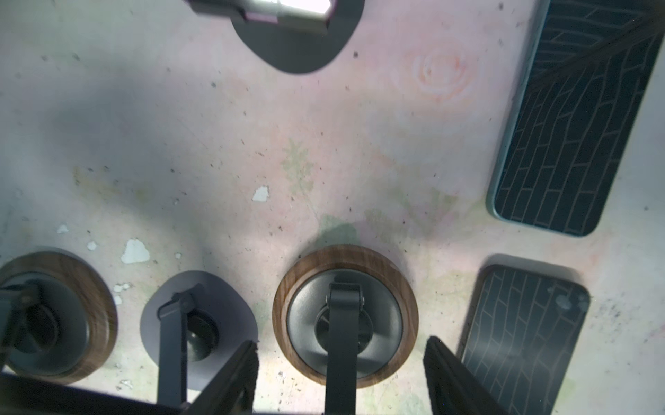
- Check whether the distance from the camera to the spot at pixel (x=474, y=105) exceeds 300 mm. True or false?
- false
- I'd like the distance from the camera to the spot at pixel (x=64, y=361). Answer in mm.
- About 167 mm.
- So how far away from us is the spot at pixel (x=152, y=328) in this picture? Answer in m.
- The camera is 0.174 m from the spot at pixel (x=152, y=328).
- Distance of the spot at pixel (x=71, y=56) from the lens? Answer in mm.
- Maybe 154 mm.
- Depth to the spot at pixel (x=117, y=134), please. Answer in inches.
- I'd say 6.3 in.
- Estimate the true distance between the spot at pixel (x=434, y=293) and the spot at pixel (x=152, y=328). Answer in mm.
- About 209 mm.
